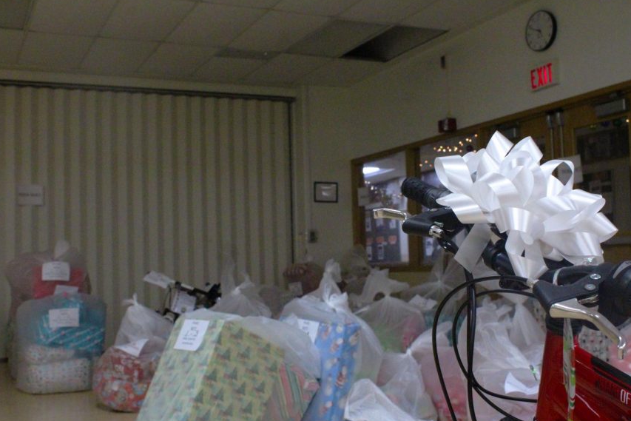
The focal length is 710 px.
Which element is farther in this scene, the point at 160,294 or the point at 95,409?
the point at 160,294

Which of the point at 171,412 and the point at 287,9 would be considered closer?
the point at 171,412

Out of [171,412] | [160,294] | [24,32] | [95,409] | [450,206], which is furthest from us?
[160,294]

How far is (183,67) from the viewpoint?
607 cm

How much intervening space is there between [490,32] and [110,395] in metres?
3.42

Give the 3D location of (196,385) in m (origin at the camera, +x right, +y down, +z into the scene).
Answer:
(-0.41, 0.60, 2.45)

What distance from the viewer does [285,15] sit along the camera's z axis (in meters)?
4.82

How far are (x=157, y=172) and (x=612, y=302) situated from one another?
239 inches

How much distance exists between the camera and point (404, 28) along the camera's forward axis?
517cm

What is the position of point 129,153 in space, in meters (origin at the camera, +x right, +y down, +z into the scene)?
(-1.67, -0.51, 6.42)

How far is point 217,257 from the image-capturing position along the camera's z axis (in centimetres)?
664

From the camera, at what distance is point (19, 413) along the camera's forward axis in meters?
3.97

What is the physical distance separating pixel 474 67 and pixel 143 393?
125 inches

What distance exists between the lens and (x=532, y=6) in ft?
15.0

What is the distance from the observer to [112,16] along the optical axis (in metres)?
4.73

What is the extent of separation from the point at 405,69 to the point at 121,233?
9.38ft

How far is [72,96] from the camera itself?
6258 millimetres

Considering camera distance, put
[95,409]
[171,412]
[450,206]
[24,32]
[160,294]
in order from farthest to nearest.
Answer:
[160,294] → [24,32] → [95,409] → [171,412] → [450,206]

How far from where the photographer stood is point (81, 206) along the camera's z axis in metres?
6.23

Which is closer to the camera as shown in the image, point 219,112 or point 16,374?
point 16,374

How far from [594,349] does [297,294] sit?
13.5 feet

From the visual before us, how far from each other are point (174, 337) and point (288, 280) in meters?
3.37

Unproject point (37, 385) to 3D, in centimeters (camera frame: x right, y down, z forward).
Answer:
(-180, 114, 462)
